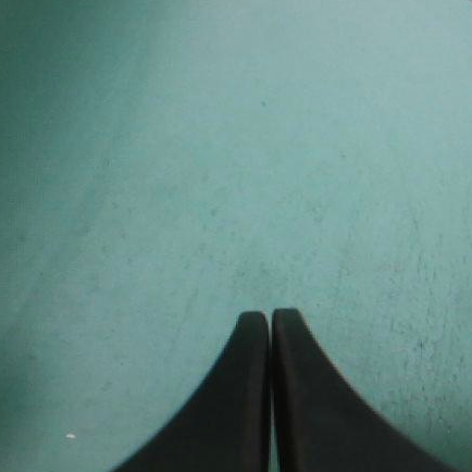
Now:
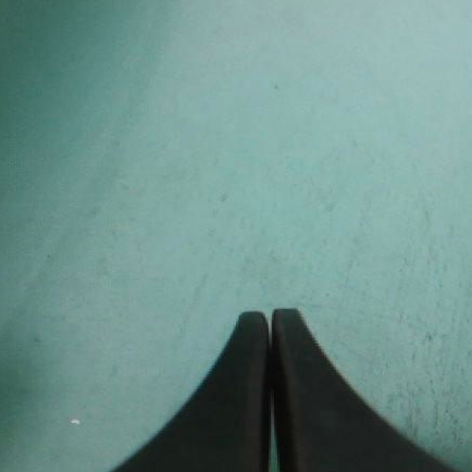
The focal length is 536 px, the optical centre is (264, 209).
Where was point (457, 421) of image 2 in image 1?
[450, 427]
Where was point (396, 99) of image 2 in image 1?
[383, 111]
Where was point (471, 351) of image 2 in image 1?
[463, 358]
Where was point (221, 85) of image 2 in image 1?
[209, 102]
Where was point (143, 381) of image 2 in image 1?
[136, 394]
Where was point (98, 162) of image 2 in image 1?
[89, 181]
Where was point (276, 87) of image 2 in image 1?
[264, 103]
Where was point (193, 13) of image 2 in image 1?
[180, 34]
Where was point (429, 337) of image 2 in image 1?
[420, 344]
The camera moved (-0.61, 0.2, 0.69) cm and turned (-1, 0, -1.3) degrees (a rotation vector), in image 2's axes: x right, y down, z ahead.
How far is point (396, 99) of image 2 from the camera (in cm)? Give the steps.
Match in image 1: (383, 111)
Lens distortion: small
Corrected for the turn = (383, 111) rotated by (1, 0, 1.3) degrees = (386, 104)
Shift in x = 386 - 396 = -10 px
Pixels from centre = 386 - 264 = 122 px
Depth = (focal length × move right - pixels from centre × move ahead) / shift = (536 × (-0.61) - 122 × 0.69) / (-10) = (-326.96 - 84.18) / (-10) = -411.14 / (-10) = 41.1 cm
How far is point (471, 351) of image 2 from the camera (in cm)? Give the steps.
Match in image 1: (463, 358)
Lens distortion: small
Corrected for the turn = (463, 358) rotated by (1, 0, 1.3) degrees = (459, 352)
Shift in x = 459 - 471 = -12 px
Pixels from centre = 459 - 264 = 195 px
Depth = (focal length × move right - pixels from centre × move ahead) / shift = (536 × (-0.61) - 195 × 0.69) / (-12) = (-326.96 - 134.55) / (-12) = -461.51 / (-12) = 38.5 cm
